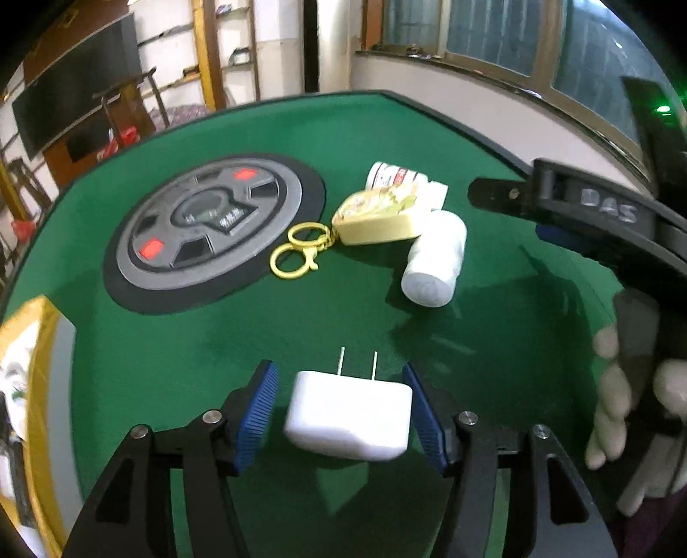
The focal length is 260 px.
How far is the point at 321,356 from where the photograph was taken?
0.137m

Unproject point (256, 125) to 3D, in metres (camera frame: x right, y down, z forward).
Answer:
(-0.138, -0.286, 0.360)

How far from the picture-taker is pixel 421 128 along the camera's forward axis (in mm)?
361

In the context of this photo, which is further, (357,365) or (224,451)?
(357,365)

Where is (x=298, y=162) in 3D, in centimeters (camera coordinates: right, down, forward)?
(-4.5, -14.9, 26.6)

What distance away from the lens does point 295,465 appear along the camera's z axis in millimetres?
104

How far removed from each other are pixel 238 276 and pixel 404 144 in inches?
11.17

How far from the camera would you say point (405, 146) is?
12.00 inches

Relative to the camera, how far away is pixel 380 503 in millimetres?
93

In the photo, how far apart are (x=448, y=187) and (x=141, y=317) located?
299mm

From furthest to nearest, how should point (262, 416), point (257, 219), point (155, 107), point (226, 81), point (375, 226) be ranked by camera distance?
point (226, 81) > point (155, 107) > point (257, 219) > point (375, 226) > point (262, 416)

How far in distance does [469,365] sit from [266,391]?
110mm

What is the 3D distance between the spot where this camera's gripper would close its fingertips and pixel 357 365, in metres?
0.011

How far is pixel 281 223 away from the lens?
199mm

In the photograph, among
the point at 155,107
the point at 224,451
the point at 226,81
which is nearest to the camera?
the point at 224,451

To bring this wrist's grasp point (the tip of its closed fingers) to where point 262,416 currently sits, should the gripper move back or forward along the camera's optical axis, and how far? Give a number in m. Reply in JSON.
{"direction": "back", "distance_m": 0.042}

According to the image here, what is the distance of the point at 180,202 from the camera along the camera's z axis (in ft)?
0.735

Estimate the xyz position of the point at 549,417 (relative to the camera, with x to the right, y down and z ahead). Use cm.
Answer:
(12.9, 7.5, 11.0)

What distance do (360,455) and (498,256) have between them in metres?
0.184

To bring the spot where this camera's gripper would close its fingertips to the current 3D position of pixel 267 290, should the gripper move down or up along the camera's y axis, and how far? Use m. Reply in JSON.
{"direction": "up", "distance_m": 0.038}

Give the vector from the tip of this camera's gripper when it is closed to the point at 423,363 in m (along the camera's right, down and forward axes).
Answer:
(0.046, 0.002, 0.005)

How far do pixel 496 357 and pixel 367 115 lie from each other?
43.8 cm

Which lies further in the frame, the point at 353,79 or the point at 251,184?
the point at 353,79

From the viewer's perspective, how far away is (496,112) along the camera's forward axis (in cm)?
76.7

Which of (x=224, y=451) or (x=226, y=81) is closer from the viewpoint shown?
(x=224, y=451)

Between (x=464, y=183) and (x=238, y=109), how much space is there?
1.615 ft

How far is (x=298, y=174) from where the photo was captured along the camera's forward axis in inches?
9.71
